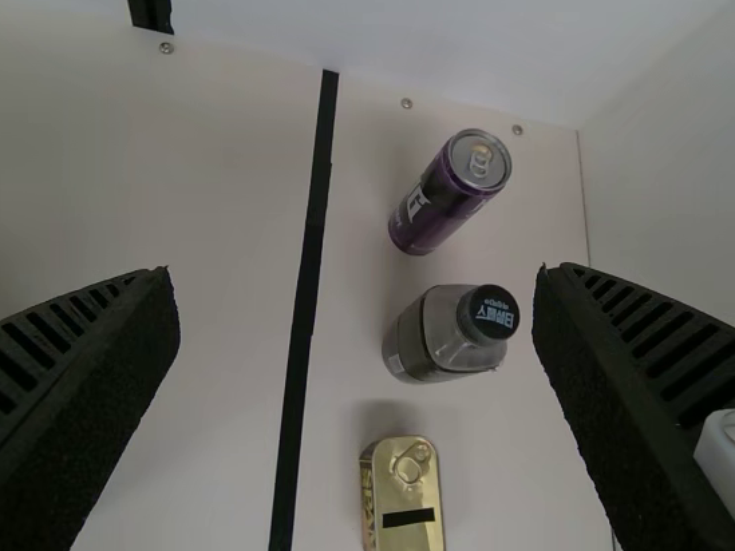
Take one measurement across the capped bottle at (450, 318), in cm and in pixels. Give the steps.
True size ~ 7.0 cm
Opposite edges: (450, 285), (450, 379)
Size in the image = 379 - 285 = 94 px
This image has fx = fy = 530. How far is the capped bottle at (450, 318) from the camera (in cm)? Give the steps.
Depth = focal length * true size / size in the image = 530 * 7.0 / 94 = 39.5 cm
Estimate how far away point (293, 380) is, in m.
0.46
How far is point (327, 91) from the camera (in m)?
0.57
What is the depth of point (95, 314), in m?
0.09
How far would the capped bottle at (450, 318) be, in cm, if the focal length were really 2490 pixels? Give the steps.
Depth = focal length * true size / size in the image = 2490 * 7.0 / 94 = 185.4 cm
